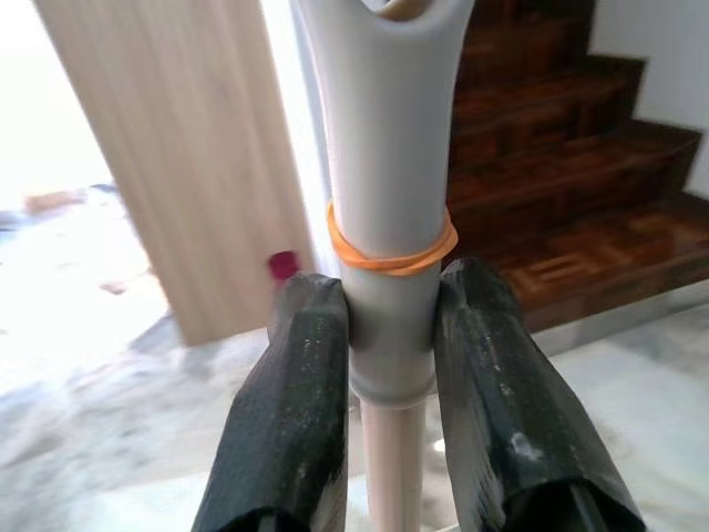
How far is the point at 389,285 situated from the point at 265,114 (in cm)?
107.6

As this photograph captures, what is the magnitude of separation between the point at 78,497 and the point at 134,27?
38.43 inches

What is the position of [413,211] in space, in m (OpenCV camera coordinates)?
(0.009, -0.009, 0.074)

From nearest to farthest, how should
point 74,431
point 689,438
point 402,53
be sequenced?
point 402,53
point 689,438
point 74,431

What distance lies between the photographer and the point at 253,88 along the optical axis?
103.6 cm

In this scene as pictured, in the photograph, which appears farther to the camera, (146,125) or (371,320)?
(146,125)

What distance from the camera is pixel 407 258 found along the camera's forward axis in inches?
3.08

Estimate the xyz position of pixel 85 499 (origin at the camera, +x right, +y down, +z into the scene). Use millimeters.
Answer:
(-564, 485, 924)

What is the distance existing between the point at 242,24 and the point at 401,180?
1.06 m

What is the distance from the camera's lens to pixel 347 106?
6.6 cm

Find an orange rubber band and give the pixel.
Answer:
(388,264)

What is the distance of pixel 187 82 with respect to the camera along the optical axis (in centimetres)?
99.6

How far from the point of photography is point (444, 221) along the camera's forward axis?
0.08 meters

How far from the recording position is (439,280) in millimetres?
88

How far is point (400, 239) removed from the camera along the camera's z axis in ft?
0.25

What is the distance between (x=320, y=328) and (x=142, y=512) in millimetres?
1029

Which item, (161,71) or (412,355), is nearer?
(412,355)

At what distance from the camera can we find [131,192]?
1.07 m
